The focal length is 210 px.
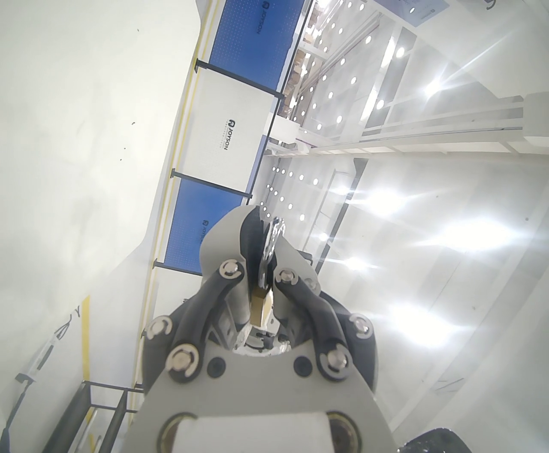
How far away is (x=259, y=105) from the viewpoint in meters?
2.730

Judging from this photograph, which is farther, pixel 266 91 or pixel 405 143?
pixel 405 143

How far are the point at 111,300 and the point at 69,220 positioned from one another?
2.339 m

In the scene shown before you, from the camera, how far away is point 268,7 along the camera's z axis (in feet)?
7.735

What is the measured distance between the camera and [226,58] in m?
2.520

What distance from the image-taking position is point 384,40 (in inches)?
207.84

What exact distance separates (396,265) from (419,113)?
11.099 feet

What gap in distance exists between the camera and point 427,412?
119.79 inches

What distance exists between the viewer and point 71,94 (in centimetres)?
19.1

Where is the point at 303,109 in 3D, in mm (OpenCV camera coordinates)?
(1518, -4847, 8386)

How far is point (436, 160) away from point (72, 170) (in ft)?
17.475

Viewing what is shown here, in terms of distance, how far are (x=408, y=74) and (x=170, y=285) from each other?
6.855m

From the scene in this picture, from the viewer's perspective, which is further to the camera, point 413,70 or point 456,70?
point 413,70

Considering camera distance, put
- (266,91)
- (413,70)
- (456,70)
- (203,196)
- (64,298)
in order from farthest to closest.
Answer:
(413,70) → (456,70) → (203,196) → (266,91) → (64,298)

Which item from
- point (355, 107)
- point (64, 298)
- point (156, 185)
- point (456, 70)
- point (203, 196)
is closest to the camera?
point (64, 298)

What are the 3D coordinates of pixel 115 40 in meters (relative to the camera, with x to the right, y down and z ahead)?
(-0.180, -0.221, 0.222)

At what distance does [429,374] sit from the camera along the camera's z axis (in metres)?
3.176

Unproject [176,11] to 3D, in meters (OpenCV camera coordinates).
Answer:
(-0.160, -0.377, 0.330)

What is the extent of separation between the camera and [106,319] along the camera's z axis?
2.000m

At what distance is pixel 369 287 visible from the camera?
4.603 m

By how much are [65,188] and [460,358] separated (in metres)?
4.619

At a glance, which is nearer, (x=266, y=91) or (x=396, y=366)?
(x=266, y=91)

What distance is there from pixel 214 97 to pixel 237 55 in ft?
1.906
